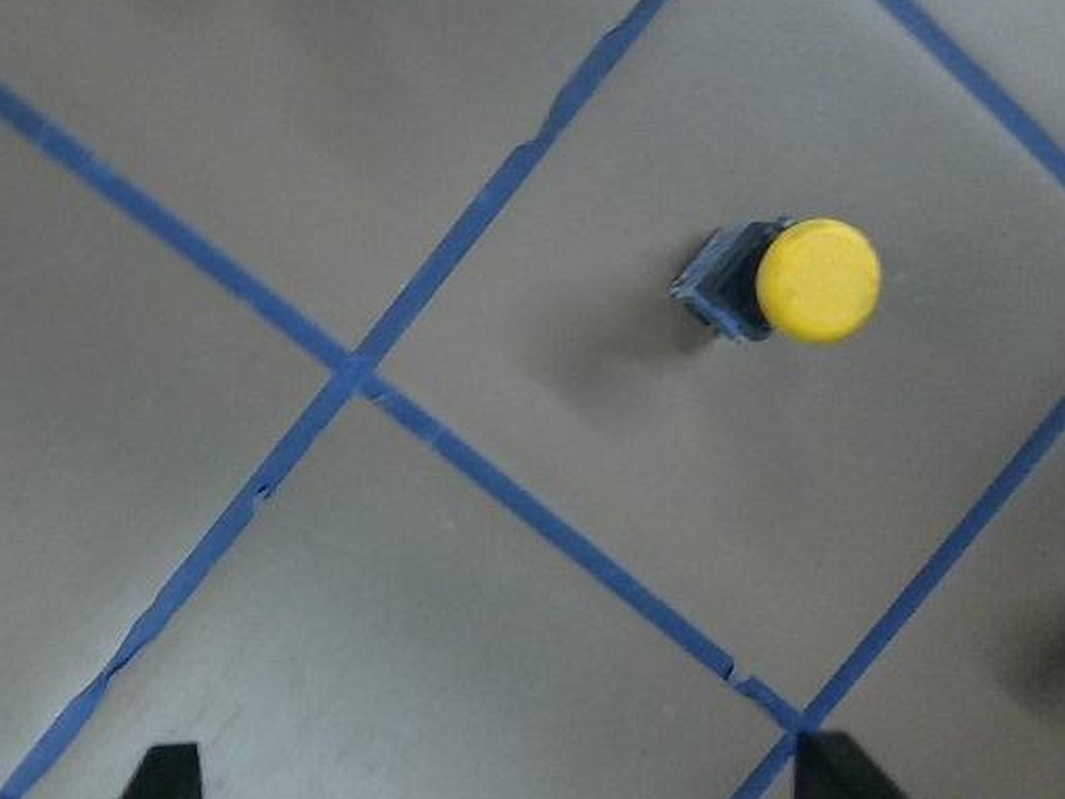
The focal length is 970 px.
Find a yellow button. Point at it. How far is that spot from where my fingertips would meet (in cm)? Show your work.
Where the fingertips would meet: pixel (493, 767), depth ≈ 16.0 cm
Yellow button: pixel (818, 282), depth ≈ 29.7 cm
Ahead = object depth - fingertip depth = 29.7 - 16.0 = 13.7 cm
Right of the fingertips ≈ 10.9 cm
Down from the fingertips ≈ -9.7 cm
Total distance = √(ahead² + right² + down²) = √(13.7² + 10.9² + (-9.7)²) = 20.0 cm
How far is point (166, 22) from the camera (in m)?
0.34
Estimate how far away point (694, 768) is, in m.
0.40
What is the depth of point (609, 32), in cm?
35.7
